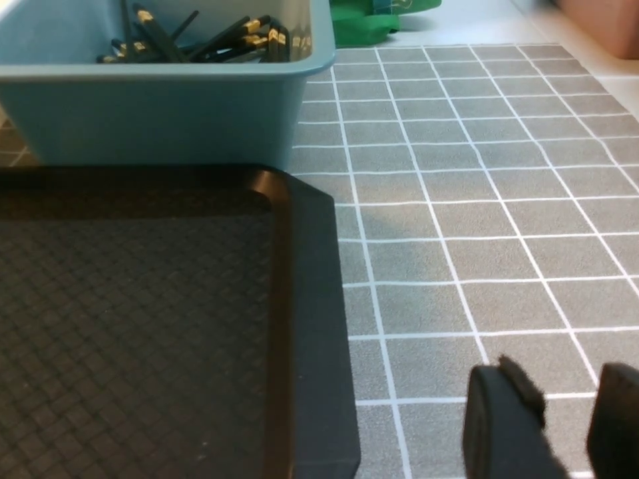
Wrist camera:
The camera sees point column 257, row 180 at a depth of 417mm.
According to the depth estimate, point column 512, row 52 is 648mm from the camera.
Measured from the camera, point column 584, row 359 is 311mm away.
